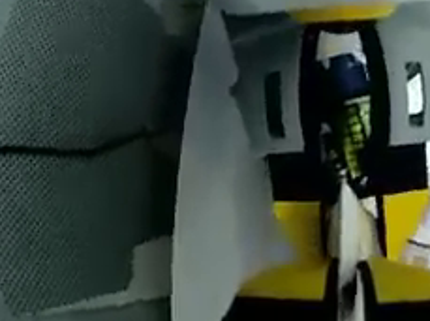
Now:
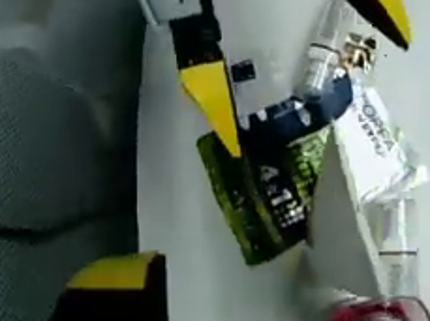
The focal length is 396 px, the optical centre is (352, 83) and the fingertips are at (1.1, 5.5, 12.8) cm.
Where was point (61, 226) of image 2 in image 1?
[105, 145]
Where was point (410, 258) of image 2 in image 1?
out of view
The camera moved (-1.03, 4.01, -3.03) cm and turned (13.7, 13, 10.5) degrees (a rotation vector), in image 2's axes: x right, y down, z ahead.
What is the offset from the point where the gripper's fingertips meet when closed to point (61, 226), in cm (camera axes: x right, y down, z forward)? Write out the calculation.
In image 1: (105, 145)
Lens distortion: too large to triangulate
Depth by eye: about 22.4 cm
Right of the camera: about -22.0 cm
Down from the camera: about 10.8 cm
Offset = (right, down, depth) - fingertips = (-22.0, 10.8, 22.4) - (1.1, 5.5, 12.8) = (-23.1, 5.3, 9.6) cm
If I closed now, would that point be between the fingertips? no
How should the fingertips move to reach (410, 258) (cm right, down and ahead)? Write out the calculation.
In image 1: out of view, so can't triangulate
Depth by eye: about 25.1 cm
Right of the camera: about 4.0 cm
Down from the camera: about 12.0 cm
Offset = (right, down, depth) - fingertips = (4.0, 12.0, 25.1) - (1.1, 5.5, 12.8) = (2.9, 6.5, 12.3) cm
If I closed now, would that point be between the fingertips? no
